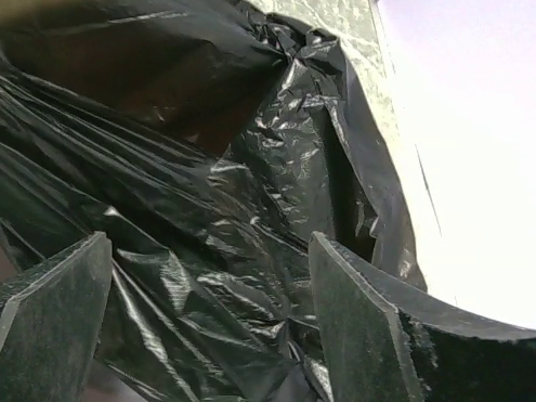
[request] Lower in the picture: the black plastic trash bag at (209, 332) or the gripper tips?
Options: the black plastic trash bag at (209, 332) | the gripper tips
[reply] the black plastic trash bag at (209, 332)
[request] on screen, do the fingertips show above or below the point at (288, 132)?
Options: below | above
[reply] below
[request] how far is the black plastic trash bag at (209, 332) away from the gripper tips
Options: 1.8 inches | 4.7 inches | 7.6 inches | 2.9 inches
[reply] 1.8 inches
